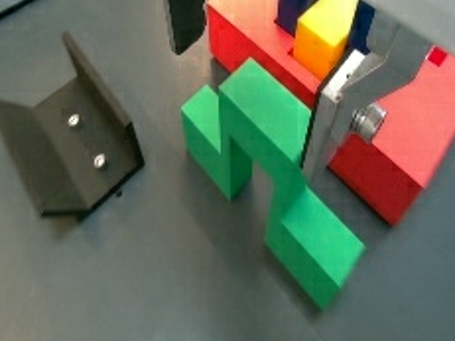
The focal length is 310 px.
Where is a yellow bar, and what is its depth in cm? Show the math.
Pixel: (322, 32)
Edge pixels: (298, 21), (346, 37)
Apparent size = sqrt((346 - 298)**2 + (37 - 21)**2) = 51 px
Real size ~ 4.0 cm
Distance from the camera = focal length * real size / apparent size = 310 * 4.0 / 51 = 24.3 cm
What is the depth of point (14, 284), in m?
0.24
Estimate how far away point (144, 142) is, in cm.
30.1
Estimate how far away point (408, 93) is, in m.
0.25
